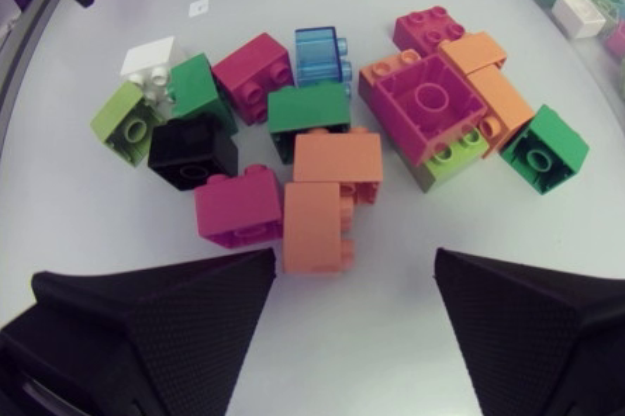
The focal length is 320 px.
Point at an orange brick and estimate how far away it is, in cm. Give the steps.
Location: (313, 229)
Opposite edges: (313, 183), (313, 271)
Apparent size = 271 - 183 = 88 px
True size ≈ 3.0 cm
Depth = focal length * true size / apparent size = 320 * 3.0 / 88 = 10.9 cm
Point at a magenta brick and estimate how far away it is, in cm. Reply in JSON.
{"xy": [238, 204], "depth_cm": 10.7}
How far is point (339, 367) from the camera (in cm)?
11.5
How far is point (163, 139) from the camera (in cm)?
11.4
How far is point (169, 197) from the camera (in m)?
0.138
